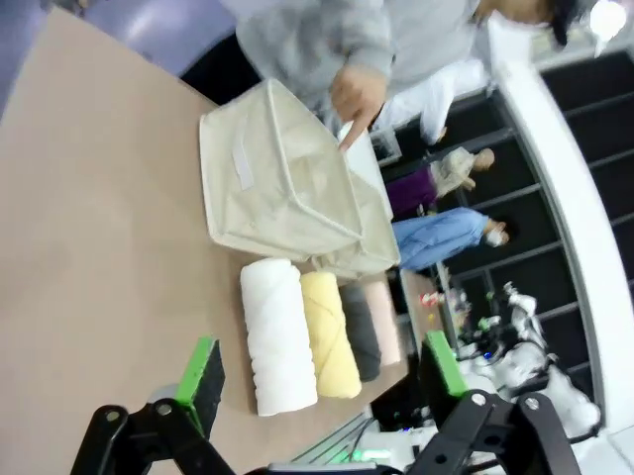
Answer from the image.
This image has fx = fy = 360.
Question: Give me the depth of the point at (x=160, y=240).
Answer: 394 millimetres

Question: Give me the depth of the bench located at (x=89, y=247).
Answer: 302 millimetres

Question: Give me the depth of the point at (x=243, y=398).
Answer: 432 millimetres

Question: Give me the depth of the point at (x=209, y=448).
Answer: 75 millimetres

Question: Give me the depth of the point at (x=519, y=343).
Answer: 1110 millimetres

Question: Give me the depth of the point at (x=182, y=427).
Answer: 82 millimetres

